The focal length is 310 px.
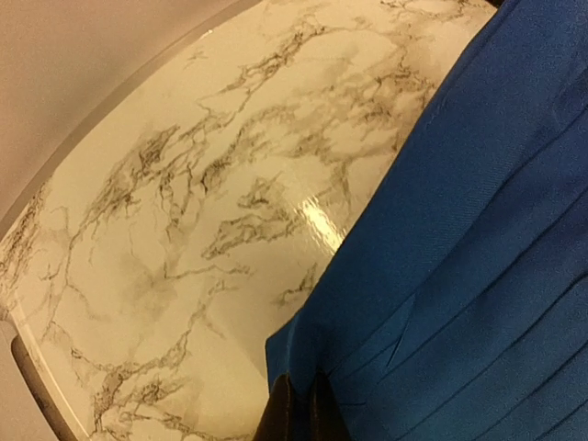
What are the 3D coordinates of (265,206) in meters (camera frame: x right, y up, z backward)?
(-0.022, 0.013, -0.199)

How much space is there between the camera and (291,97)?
20.9 centimetres

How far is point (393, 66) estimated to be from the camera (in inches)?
8.15

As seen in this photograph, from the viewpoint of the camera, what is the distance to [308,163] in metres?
0.201

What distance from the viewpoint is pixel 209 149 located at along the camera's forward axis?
208 mm

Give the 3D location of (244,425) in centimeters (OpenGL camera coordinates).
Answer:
(-3.7, -13.5, -17.9)

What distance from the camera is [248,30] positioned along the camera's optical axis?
22.2 cm

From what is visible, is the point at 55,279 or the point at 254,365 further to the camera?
the point at 55,279

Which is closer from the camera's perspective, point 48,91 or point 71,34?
point 71,34

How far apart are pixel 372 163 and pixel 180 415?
0.727 ft

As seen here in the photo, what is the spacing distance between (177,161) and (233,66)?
8.6cm

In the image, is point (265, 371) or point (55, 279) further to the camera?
point (55, 279)

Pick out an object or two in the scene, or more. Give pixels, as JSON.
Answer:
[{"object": "blue cloth", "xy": [459, 258]}]

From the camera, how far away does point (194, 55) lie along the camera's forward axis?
22.2 cm

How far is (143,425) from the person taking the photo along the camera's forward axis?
183 millimetres

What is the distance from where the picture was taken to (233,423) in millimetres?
180

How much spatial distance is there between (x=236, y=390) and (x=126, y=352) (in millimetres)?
88

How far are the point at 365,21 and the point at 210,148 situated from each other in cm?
16.4
